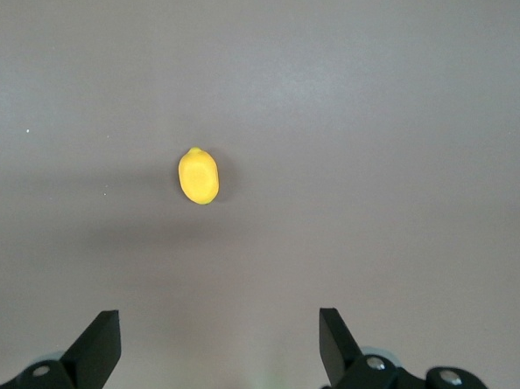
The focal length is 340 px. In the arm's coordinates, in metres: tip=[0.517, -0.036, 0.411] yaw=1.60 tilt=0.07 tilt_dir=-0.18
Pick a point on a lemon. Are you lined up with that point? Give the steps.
Lemon: at (198, 172)
Where the gripper would land: (236, 181)
Offset right in the image ≈ -0.057 m
Offset up in the image ≈ 0.022 m
Image right, in the arm's axes = (cos(yaw), sin(yaw)) = (cos(1.60), sin(1.60)) = (-0.029, 1.000)
Image up, in the arm's axes = (-sin(yaw), cos(yaw)) = (-1.000, -0.029)
Move = offset right × image right + offset up × image up = -0.057 × (-0.029, 1.000) + 0.022 × (-1.000, -0.029) = (-0.020, -0.058) m
Goal = tip + move = (0.517, -0.036) + (-0.020, -0.058) = (0.497, -0.094) m
Length of the move = √((-0.020)² + (-0.058)²) = 0.061 m
Lined up (within 0.02 m)? 0.061 ≥ 0.02, so no
